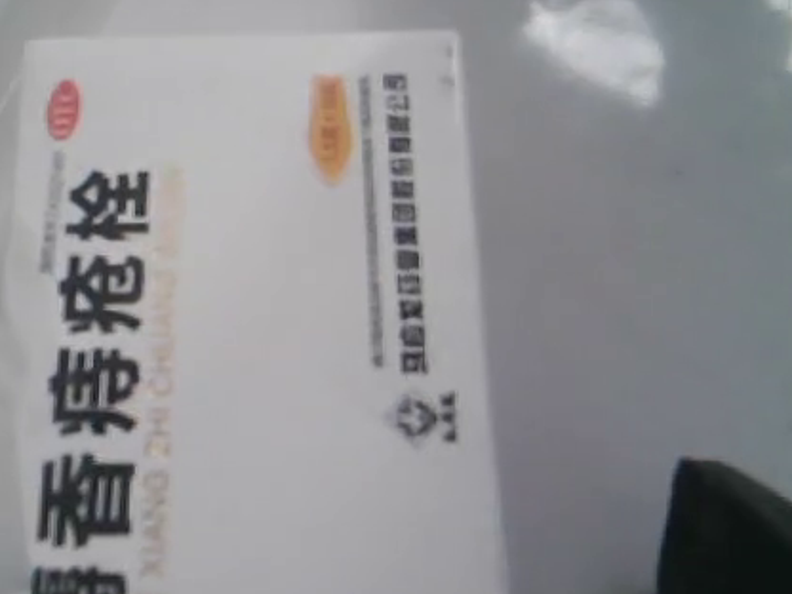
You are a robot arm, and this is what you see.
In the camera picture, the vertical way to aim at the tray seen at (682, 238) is up.
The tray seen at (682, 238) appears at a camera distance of 0.145m.
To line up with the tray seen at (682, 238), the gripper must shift right.
